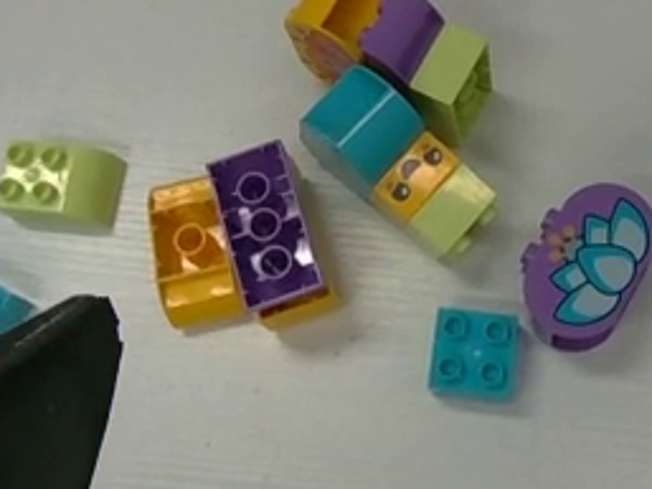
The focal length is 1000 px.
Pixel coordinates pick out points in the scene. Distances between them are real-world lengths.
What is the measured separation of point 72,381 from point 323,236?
0.292m

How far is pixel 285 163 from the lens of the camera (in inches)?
15.55

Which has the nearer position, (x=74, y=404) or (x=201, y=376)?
(x=74, y=404)

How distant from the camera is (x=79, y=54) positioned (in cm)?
47.4

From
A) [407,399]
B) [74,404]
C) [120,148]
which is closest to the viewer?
[74,404]

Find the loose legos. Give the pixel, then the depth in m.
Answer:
(267,239), 0.386 m

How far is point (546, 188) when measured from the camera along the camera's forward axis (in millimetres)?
411

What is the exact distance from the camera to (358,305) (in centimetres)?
41.4

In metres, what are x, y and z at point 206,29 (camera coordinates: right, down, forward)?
(-0.055, -0.100, 0.464)

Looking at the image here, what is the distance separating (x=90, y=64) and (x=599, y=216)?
0.808ft

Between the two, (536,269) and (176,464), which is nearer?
(536,269)

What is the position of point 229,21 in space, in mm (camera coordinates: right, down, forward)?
(-44, -104, 463)

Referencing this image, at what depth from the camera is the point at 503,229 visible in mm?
410

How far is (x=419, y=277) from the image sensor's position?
412 millimetres

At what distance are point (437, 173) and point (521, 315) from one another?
0.222ft

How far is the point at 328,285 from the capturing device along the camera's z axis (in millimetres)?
391

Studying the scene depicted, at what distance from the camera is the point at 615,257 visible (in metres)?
0.366

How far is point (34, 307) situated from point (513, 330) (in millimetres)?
206
